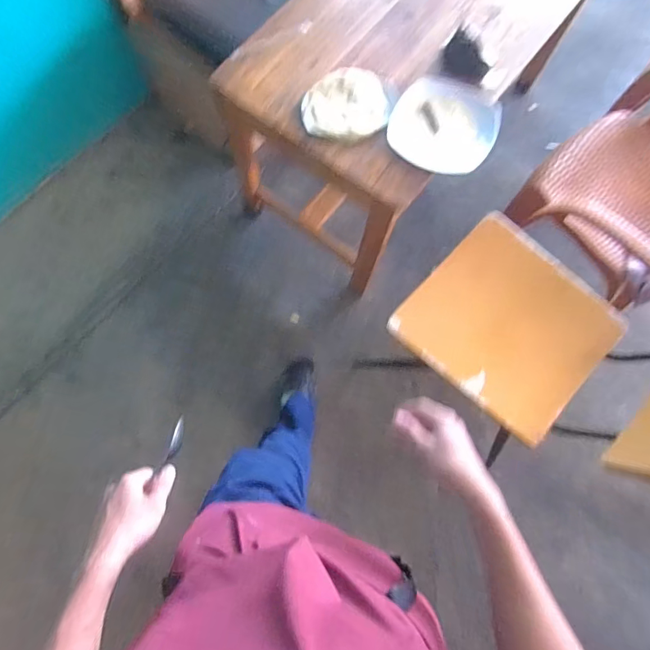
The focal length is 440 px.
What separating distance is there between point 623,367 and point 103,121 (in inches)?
85.14

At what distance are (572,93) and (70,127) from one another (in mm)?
2056

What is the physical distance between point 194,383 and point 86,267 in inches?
24.77

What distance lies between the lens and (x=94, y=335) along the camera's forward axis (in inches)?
58.72

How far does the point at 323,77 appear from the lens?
1.073 meters

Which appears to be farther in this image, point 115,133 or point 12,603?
point 115,133

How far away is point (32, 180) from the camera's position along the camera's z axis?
1.615m

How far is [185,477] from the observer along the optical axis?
1312mm

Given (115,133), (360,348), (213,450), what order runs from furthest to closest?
(115,133) > (360,348) > (213,450)

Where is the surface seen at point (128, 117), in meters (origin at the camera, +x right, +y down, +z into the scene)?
(-0.798, -0.840, 1.722)

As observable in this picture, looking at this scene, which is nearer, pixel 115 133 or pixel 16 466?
pixel 16 466

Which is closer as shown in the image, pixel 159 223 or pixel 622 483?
pixel 622 483

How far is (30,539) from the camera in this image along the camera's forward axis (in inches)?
54.43

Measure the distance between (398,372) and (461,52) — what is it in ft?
3.032

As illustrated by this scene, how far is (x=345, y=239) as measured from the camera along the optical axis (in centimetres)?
154.6

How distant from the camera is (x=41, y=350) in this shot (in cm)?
146.4

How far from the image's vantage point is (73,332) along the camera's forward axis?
1.490m

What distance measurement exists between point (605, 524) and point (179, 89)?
208.5cm

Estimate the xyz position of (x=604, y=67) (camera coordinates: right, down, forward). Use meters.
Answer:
(1.186, -1.095, 1.946)

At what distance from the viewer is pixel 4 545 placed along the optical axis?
4.504 ft

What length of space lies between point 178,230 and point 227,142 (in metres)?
0.379

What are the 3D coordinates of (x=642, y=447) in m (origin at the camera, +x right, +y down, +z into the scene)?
(0.556, 0.216, 0.801)

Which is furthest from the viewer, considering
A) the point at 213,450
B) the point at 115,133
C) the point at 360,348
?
the point at 115,133
